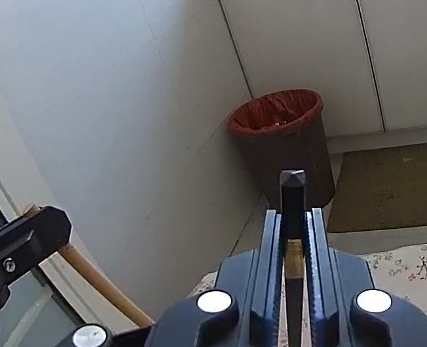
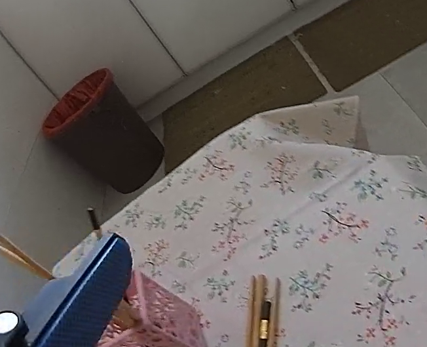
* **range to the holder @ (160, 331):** 35.3 cm
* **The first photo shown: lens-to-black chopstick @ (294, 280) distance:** 11.6 cm
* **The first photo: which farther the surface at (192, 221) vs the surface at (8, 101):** the surface at (192, 221)
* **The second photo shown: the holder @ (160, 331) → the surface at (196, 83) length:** 102.8 cm
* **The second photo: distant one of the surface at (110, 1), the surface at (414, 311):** the surface at (110, 1)
